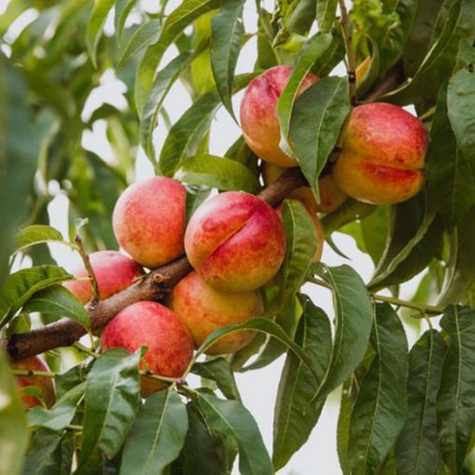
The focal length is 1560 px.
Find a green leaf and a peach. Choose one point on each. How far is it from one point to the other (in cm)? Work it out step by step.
Green leaf: pixel (301, 386), depth: about 102.8 cm
Peach: pixel (268, 113), depth: about 106.9 cm
Offset across the image: about 18.4 cm
Depth offset = 106.9 - 102.8 = 4.1 cm
Straight-line distance = sqrt(offset across the image^2 + depth offset^2) = sqrt(18.4^2 + 4.1^2) = 18.9 cm
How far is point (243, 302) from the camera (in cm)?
107.9
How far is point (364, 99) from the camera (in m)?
1.117
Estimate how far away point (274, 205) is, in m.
1.097
